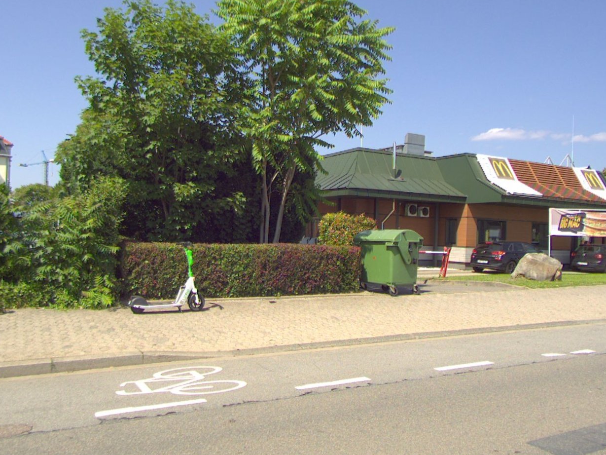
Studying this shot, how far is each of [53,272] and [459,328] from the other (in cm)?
675

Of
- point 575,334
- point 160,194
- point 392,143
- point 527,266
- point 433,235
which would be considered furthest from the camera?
point 392,143

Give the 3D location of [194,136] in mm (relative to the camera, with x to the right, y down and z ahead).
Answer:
(-2319, -1842, 10100)

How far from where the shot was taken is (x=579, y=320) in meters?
9.79

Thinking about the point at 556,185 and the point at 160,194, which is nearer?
the point at 160,194

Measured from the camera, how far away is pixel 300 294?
10.1 meters

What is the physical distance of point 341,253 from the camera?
10.8 metres

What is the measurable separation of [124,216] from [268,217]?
364cm

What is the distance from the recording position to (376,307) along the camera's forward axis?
932cm

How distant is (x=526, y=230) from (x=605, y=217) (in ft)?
21.4

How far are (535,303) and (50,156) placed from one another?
47.3 metres

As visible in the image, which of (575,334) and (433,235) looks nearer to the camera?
(575,334)

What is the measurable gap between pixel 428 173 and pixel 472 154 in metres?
2.12

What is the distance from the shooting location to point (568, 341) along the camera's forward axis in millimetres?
7621

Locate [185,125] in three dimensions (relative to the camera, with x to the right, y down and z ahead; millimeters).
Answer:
(-2384, -1986, 9585)

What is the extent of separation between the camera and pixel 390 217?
24.2 m

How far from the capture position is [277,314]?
8221mm

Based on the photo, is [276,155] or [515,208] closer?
[276,155]

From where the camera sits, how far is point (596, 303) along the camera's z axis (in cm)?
1163

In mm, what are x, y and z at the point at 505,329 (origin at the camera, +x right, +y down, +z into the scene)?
(3271, 1601, 8402)

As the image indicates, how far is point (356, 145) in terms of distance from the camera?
23374 mm

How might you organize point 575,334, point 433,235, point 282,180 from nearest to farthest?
point 575,334 < point 282,180 < point 433,235

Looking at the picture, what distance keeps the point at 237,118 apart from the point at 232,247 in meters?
2.61
